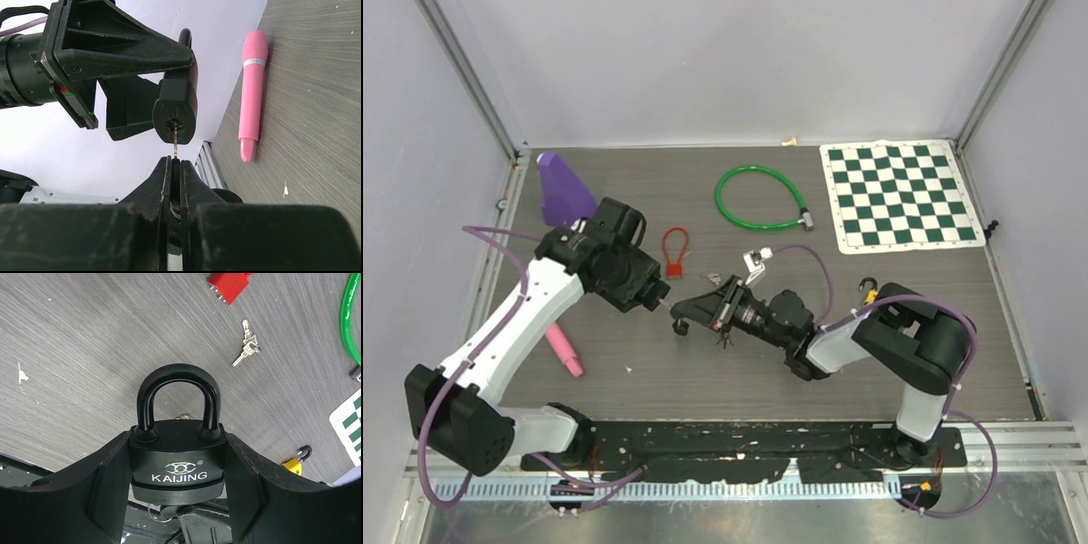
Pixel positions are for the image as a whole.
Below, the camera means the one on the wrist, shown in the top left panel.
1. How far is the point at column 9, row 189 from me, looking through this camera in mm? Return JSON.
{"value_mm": 390}
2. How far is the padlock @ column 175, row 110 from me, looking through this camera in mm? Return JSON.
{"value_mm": 153}
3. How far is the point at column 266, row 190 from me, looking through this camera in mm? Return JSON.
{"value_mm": 338}
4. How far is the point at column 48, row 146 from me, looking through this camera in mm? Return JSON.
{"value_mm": 673}
